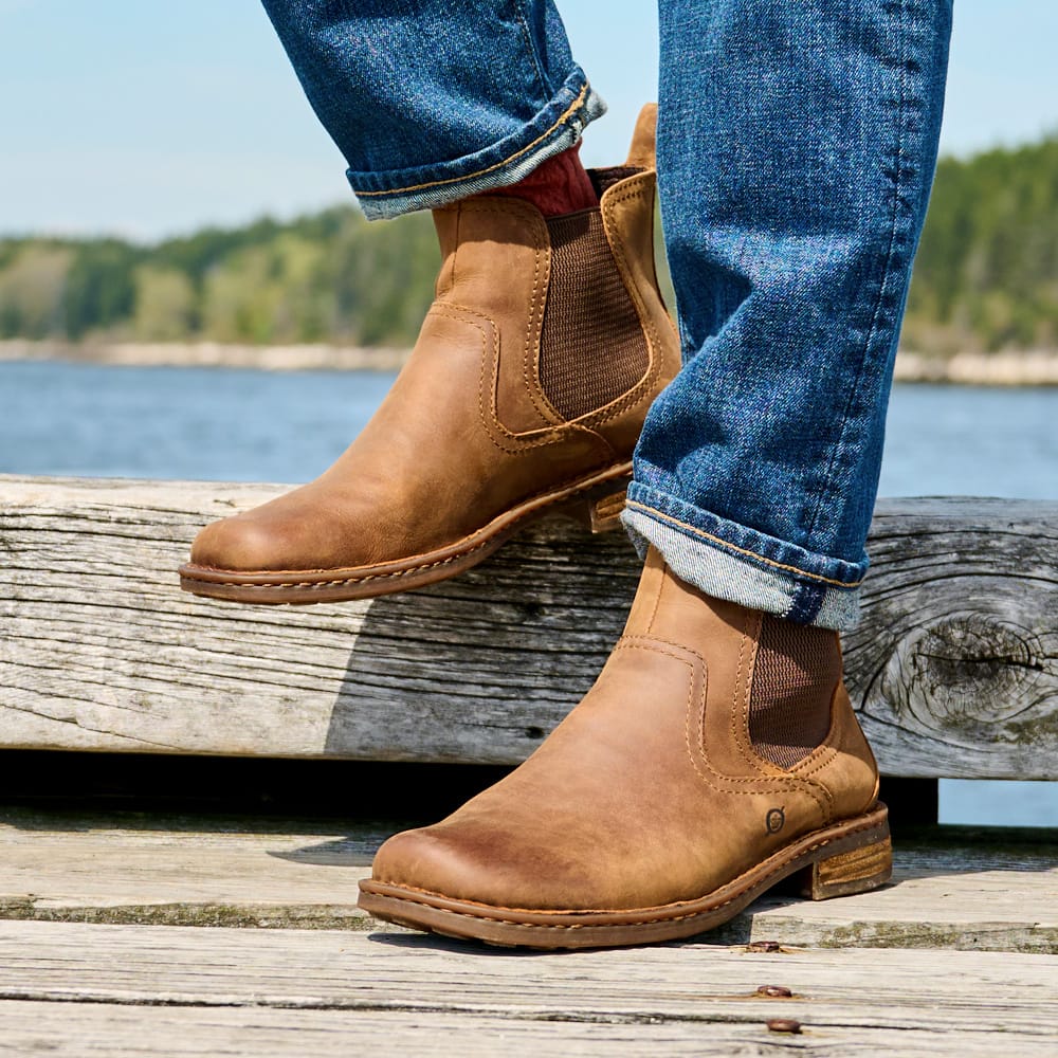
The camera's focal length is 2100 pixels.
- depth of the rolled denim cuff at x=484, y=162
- 120.9 centimetres
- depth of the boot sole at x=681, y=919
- 110.0 centimetres
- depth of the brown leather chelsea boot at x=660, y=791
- 112.4 centimetres
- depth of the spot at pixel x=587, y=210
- 128.0 centimetres
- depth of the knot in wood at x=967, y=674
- 132.7 centimetres
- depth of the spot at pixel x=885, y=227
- 109.2 centimetres
